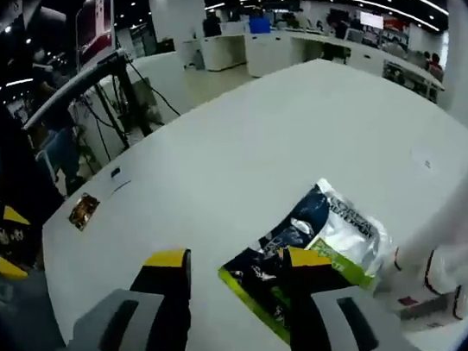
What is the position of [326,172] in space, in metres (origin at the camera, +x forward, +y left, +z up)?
(0.219, -0.121, 0.003)

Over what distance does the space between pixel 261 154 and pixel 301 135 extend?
0.081 m

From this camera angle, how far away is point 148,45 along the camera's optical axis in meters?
3.375

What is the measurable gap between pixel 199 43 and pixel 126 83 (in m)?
3.624

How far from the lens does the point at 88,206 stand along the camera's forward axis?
0.233 m

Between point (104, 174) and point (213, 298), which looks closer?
point (213, 298)

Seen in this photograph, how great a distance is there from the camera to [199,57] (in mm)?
3324

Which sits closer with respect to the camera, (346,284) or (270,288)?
(346,284)

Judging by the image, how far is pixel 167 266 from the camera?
83 millimetres

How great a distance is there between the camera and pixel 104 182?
0.269 m

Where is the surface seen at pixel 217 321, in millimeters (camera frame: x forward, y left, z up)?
(123, 15, -130)

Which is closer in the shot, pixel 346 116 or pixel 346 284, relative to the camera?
pixel 346 284

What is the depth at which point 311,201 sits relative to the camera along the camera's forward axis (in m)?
0.192

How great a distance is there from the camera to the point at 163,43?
318.4 centimetres

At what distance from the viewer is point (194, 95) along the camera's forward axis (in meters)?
2.428

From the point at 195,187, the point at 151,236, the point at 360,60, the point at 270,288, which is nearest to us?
the point at 270,288

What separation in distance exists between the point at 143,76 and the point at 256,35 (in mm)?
1728

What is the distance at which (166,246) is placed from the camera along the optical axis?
182 millimetres

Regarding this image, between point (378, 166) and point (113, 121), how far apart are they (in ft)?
5.064

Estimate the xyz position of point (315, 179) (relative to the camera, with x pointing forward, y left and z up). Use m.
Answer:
(0.215, -0.103, -0.005)

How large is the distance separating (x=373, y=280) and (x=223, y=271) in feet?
0.492

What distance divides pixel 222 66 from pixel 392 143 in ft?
11.643

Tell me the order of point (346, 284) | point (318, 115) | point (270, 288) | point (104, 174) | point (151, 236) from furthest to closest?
1. point (318, 115)
2. point (104, 174)
3. point (151, 236)
4. point (270, 288)
5. point (346, 284)
